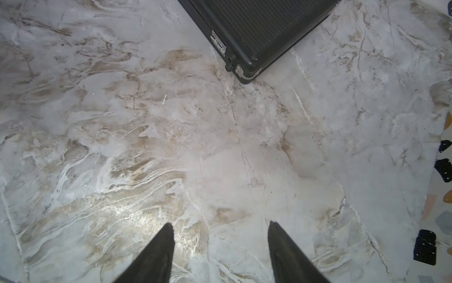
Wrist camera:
Left or right of the gripper: the black case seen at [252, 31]?
[A] left
[B] right
Answer: [B]
Would moving the gripper 50 cm in its pointing direction leave it still before the black case?
[A] No
[B] Yes
Answer: [A]
Homework: given the wrist camera view, must the robot's hand move up or down to point directly at the black case?
[A] down
[B] up
Answer: [B]
